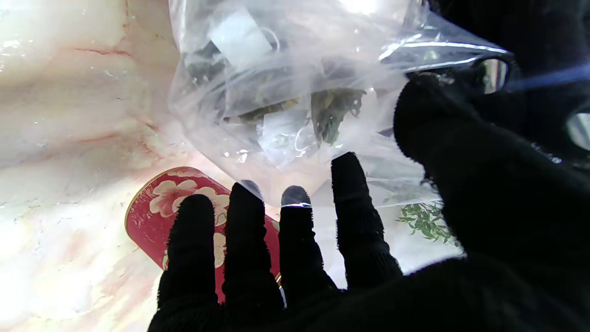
The difference in camera distance, the spot at (164,69) minus the spot at (47,166), is 44 mm.
The camera is separated from the spot at (138,140) by 234 mm.
Of the spot at (138,279) and the spot at (151,154), the camera is closer to the spot at (151,154).
The spot at (126,15) lies at roughly 189 mm from the camera.
